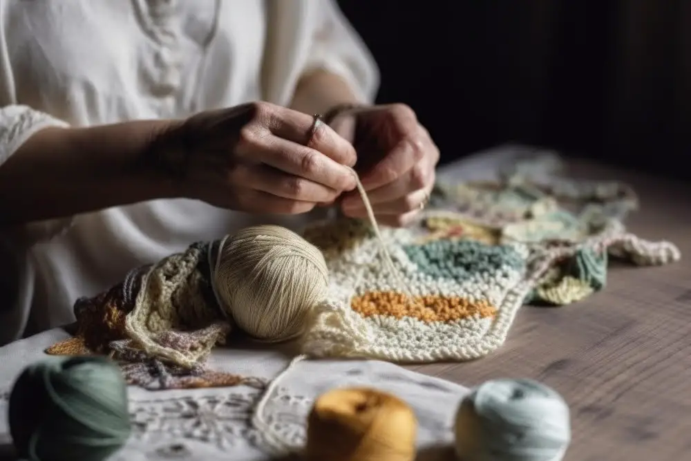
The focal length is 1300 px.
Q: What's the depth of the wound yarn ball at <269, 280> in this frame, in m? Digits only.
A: 0.955
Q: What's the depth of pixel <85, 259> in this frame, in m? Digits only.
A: 1.171
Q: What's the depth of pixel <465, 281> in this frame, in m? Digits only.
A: 1.044
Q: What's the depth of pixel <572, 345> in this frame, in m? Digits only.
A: 0.973
